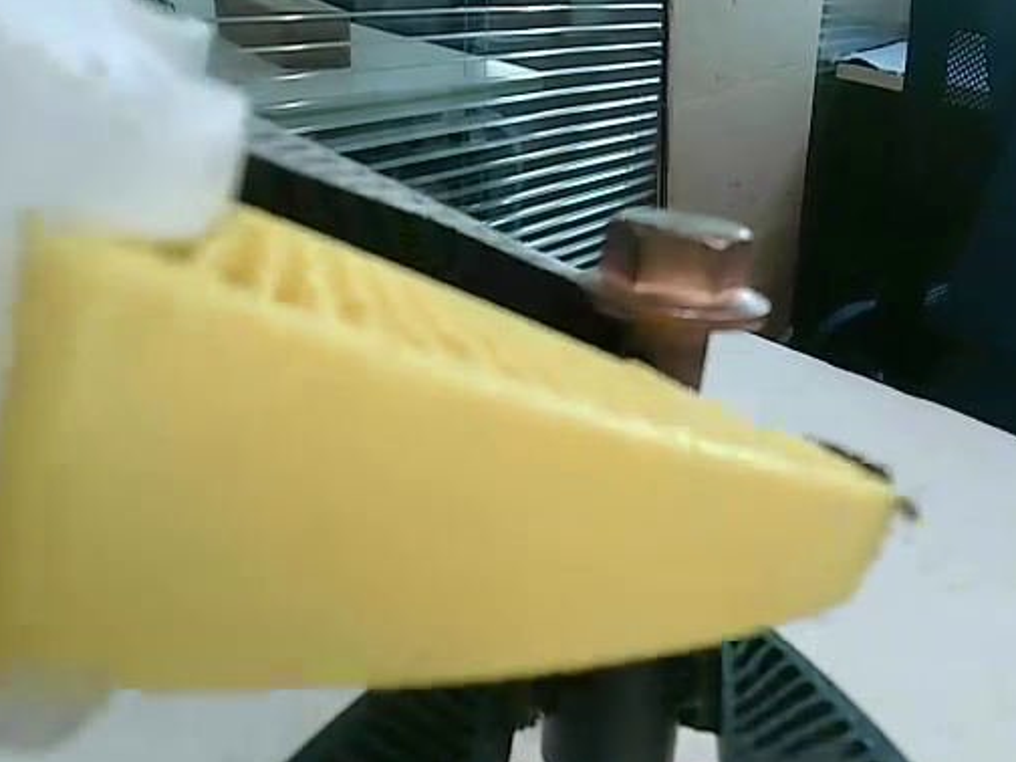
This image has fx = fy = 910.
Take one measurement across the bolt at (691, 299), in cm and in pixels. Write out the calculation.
Real size ≈ 1.9 cm
Edges: (598, 276), (764, 317)
Size in pixels = √((764 - 598)² + (317 - 276)²) = 171 px
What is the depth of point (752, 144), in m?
1.528
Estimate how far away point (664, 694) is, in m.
0.121
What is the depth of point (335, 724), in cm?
9.9
